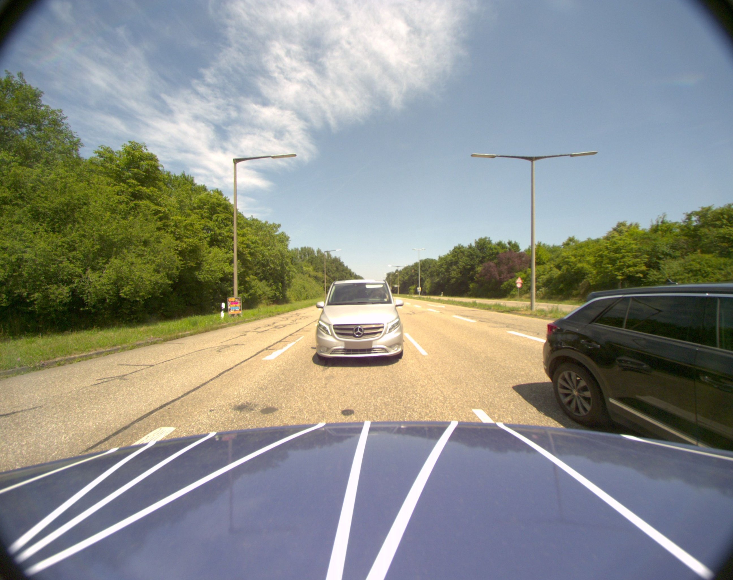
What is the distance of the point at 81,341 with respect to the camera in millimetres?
7752

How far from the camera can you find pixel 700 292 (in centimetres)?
1925

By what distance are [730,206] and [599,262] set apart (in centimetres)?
960

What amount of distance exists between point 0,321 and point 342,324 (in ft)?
45.4

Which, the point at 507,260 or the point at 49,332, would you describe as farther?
the point at 507,260

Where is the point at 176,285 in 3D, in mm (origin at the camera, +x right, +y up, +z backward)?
(-11995, 436, -16123)

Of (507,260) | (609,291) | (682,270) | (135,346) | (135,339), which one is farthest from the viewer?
(507,260)

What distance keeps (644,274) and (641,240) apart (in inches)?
125

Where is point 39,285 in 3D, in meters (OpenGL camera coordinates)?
(-10.81, 0.25, -8.48)

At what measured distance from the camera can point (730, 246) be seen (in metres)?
19.5

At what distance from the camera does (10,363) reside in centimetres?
545

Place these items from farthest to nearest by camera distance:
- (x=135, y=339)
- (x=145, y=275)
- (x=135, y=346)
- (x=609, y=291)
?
(x=609, y=291), (x=145, y=275), (x=135, y=339), (x=135, y=346)

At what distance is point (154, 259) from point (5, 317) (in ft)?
16.3

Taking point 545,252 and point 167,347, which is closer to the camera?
point 167,347

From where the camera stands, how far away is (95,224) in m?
9.67

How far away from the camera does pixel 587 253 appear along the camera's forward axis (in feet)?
97.3

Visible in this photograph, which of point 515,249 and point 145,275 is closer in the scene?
point 145,275

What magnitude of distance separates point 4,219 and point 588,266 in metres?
42.0

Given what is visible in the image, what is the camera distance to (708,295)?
61.3 ft

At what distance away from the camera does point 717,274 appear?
1884cm

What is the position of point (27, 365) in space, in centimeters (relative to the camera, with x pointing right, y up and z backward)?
(-725, -154, -548)

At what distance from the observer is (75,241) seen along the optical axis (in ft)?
30.9

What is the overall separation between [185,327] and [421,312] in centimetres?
1392
